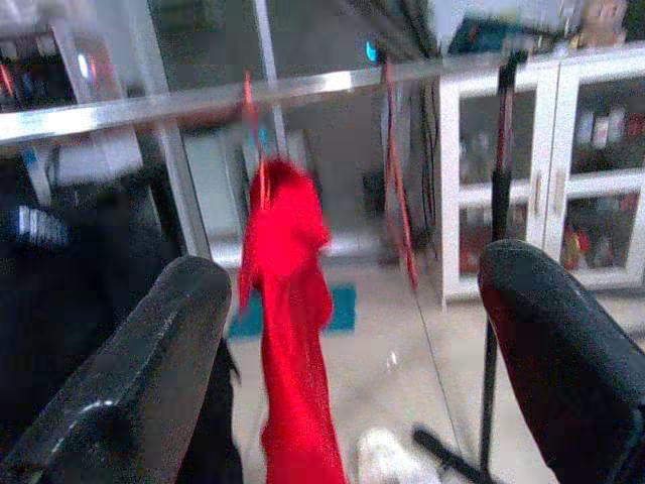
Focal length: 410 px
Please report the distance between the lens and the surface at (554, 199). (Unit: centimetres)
~133cm
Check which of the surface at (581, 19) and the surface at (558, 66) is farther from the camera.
the surface at (581, 19)
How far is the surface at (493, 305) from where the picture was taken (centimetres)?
~10cm
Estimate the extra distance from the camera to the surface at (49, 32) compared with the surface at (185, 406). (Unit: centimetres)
~95cm
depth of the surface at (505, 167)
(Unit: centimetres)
~69cm
